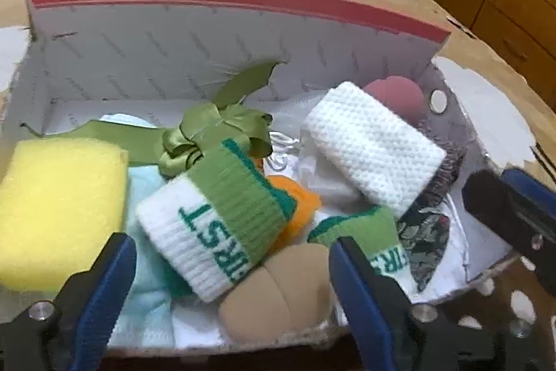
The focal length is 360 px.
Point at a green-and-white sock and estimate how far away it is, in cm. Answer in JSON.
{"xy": [214, 221], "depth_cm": 12.9}
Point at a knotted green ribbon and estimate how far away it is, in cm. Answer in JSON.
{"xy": [208, 124], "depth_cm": 17.2}
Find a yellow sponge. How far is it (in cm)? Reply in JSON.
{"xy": [57, 208], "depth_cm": 12.5}
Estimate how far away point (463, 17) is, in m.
1.263
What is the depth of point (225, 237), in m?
0.129
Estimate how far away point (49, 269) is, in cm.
11.1
